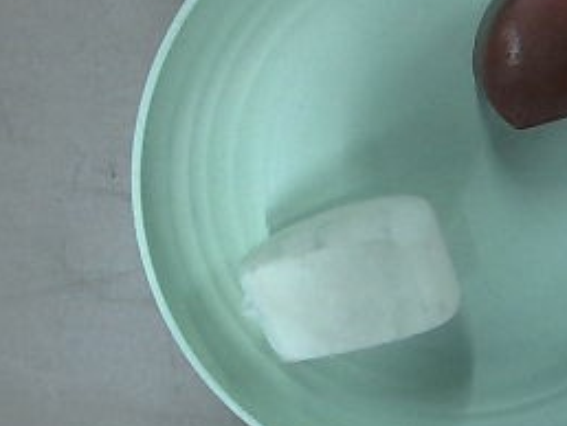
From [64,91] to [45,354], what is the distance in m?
0.092

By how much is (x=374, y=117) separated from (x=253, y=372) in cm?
9.3

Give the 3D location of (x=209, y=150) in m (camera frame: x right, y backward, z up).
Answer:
(-0.023, -0.327, 0.020)

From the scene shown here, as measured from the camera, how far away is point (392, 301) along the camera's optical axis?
0.947 ft

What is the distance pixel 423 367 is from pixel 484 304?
3.1cm

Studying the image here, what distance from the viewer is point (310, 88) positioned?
323mm

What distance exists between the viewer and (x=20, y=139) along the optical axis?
1.112 feet

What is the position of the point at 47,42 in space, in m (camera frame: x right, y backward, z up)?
(-0.075, -0.330, 0.054)

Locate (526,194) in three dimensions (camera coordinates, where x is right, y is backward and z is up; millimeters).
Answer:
(79, -326, 6)

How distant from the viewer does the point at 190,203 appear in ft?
1.076

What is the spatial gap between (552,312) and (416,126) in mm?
78

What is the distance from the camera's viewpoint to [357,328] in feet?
0.967

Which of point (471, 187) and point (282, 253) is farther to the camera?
point (471, 187)

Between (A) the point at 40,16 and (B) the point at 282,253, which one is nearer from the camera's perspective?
(B) the point at 282,253

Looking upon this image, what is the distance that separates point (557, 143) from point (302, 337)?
0.337 feet

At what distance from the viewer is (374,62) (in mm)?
319

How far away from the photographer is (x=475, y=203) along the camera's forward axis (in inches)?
12.93

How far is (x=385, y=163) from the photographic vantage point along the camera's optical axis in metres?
0.327

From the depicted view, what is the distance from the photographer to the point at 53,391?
14.23 inches

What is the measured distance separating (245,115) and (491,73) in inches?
3.23
